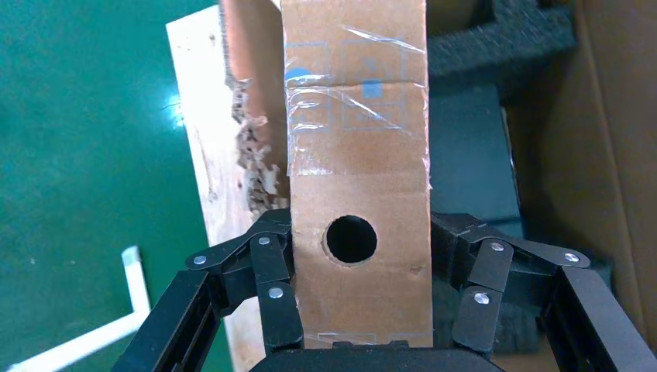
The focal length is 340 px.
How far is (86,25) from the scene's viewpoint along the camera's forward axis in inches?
17.48

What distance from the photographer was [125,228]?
0.46 m

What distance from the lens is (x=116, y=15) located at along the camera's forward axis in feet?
1.42

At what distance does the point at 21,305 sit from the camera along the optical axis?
1.645 feet

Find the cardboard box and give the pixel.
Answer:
[356, 178]

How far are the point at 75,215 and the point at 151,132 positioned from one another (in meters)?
0.17

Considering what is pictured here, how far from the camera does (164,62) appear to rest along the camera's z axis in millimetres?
425

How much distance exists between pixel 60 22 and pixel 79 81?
83 mm

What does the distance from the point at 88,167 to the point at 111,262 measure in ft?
0.45

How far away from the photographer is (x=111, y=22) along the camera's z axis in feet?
1.43

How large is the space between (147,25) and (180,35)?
52 millimetres

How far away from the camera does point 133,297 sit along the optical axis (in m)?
0.46

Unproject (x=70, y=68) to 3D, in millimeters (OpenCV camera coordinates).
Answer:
(-351, -165, 454)

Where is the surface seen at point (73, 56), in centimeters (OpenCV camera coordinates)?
(-34.5, -18.0, 45.1)

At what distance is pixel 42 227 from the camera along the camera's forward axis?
0.48 meters
